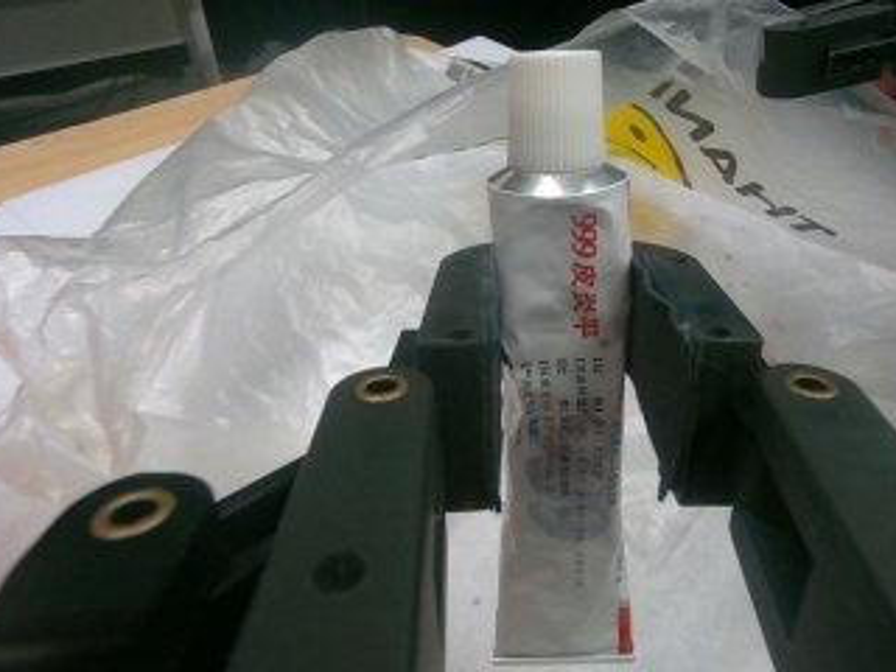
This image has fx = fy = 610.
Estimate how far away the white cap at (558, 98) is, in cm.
8.1
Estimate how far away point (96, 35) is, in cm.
138.4
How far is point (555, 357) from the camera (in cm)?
10.0
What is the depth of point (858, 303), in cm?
34.3
